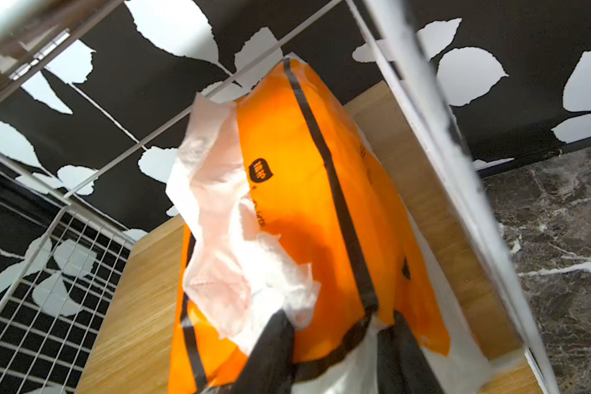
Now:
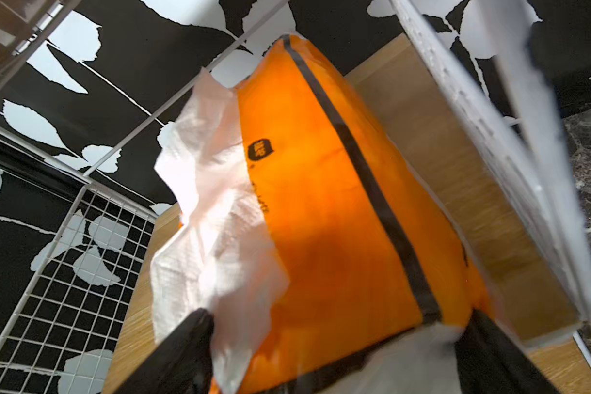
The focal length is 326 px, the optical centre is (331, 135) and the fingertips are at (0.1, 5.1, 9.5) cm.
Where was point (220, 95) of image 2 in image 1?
[216, 115]
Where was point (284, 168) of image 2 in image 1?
[280, 188]
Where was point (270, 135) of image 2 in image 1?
[265, 156]
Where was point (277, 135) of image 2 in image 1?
[272, 156]
